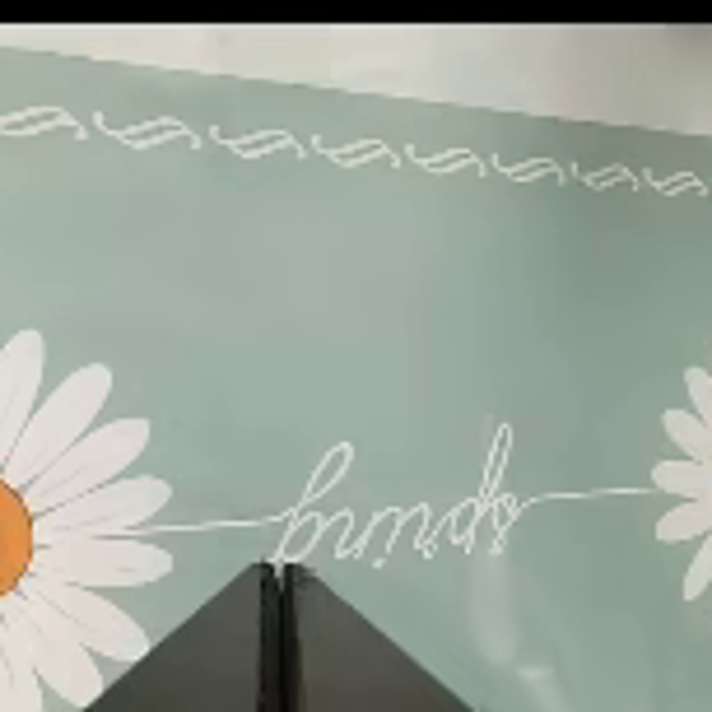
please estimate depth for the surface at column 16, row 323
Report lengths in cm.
30.1 centimetres, roughly.
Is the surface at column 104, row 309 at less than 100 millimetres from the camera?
no
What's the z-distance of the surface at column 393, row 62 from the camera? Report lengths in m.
Close to 0.366 metres.
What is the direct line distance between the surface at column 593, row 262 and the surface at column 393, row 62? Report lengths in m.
0.105 metres or so.
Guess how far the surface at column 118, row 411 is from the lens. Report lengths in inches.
I'd say 12.4 inches.
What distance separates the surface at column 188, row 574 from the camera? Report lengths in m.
Roughly 0.326 metres from the viewpoint.
